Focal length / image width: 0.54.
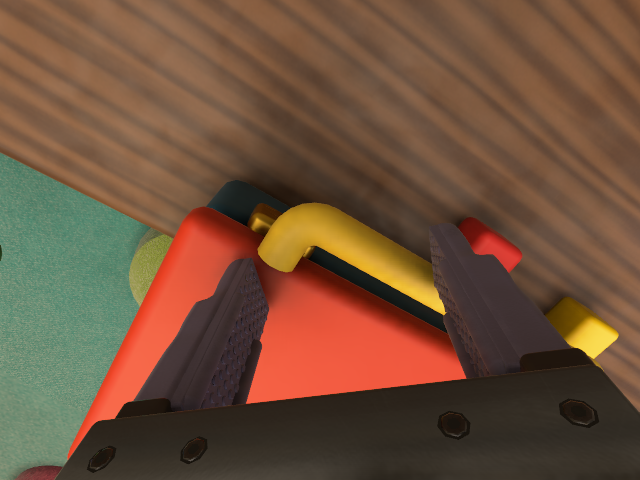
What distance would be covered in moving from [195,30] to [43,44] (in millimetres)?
87

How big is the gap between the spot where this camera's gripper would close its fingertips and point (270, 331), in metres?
0.049

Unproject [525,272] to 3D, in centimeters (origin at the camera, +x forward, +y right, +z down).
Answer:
(27.0, 15.7, 2.5)

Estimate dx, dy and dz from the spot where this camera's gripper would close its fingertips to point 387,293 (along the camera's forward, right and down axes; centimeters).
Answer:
(5.0, 2.9, 1.8)

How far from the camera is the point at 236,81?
21.1 cm

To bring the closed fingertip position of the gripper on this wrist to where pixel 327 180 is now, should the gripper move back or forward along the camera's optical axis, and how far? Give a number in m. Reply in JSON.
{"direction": "forward", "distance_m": 0.084}

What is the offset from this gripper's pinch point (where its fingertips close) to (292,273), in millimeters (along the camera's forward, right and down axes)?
(7, -22, 2)

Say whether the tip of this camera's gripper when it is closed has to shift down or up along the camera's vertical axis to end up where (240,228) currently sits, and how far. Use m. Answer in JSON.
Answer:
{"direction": "up", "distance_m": 0.018}

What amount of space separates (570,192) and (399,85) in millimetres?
143

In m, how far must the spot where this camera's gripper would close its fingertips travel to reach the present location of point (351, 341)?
0.043

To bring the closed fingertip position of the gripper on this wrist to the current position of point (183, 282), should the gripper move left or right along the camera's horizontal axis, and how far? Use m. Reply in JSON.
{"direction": "left", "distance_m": 0.071}

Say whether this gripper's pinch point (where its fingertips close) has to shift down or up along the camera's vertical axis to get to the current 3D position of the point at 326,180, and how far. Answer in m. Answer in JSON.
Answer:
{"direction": "up", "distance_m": 0.053}

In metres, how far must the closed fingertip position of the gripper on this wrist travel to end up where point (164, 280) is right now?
0.080

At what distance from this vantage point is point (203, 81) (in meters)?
0.211

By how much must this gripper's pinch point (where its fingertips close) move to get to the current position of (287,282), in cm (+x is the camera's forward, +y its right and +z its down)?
(0.7, -2.5, 0.6)

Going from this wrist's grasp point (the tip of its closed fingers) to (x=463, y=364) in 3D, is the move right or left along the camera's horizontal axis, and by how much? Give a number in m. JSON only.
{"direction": "right", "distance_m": 0.033}

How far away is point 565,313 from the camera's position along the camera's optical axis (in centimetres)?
26.8

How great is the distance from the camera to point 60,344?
1.238m

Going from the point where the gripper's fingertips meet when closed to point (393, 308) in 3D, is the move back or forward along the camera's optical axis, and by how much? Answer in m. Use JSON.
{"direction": "forward", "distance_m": 0.028}

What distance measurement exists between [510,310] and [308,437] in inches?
2.31
